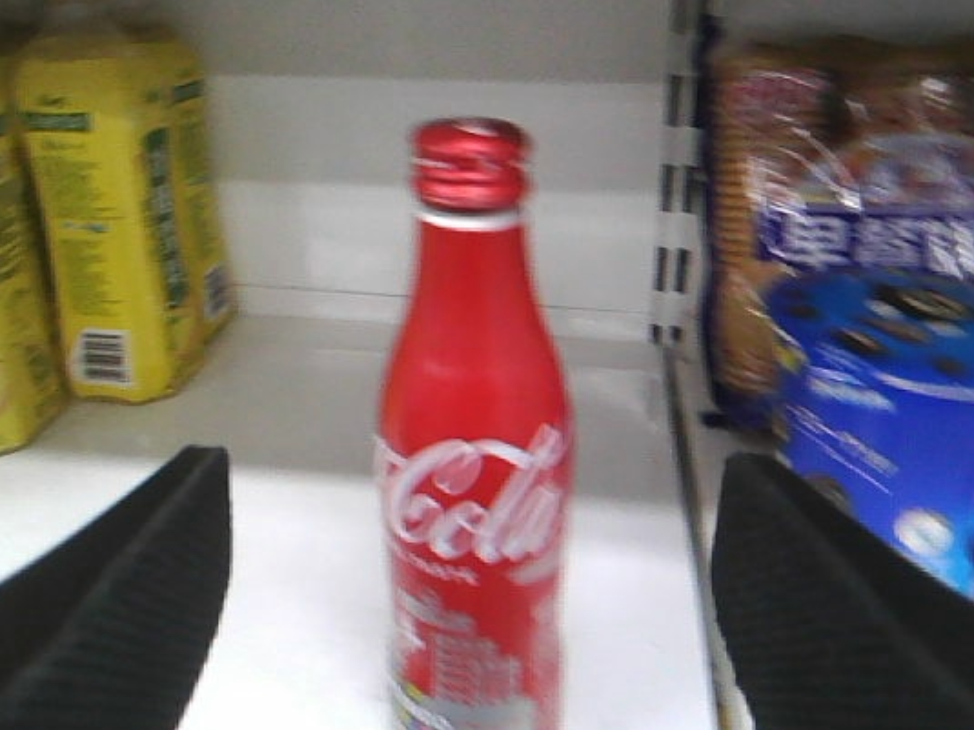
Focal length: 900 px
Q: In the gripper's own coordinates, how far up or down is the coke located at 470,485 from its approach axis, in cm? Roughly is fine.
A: 5 centimeters down
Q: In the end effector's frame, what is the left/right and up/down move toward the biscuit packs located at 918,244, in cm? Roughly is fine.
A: 20 centimeters right, 6 centimeters down
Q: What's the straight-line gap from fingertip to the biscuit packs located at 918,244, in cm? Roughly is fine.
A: approx 35 centimeters
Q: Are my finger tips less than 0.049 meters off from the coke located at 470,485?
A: no
